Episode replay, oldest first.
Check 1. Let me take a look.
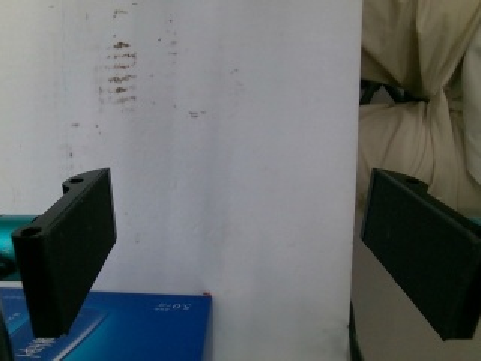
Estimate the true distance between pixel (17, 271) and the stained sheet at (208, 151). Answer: 0.263 m.
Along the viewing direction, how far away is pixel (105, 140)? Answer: 0.326 m.
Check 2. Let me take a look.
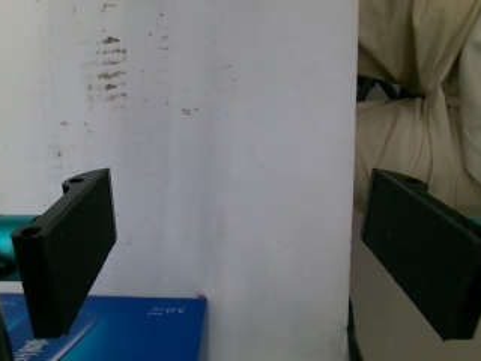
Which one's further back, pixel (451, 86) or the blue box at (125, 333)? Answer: Pixel (451, 86).
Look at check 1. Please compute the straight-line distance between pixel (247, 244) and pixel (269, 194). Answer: 0.055 m.
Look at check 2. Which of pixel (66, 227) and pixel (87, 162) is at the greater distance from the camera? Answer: Pixel (87, 162).
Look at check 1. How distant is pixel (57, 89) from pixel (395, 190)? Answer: 0.339 m.
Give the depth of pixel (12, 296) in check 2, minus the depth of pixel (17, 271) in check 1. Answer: 0.238 m.
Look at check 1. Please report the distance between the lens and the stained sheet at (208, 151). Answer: 0.328 m.
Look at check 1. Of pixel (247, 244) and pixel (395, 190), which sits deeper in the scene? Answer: Pixel (247, 244).
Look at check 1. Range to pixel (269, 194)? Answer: 0.331 m.
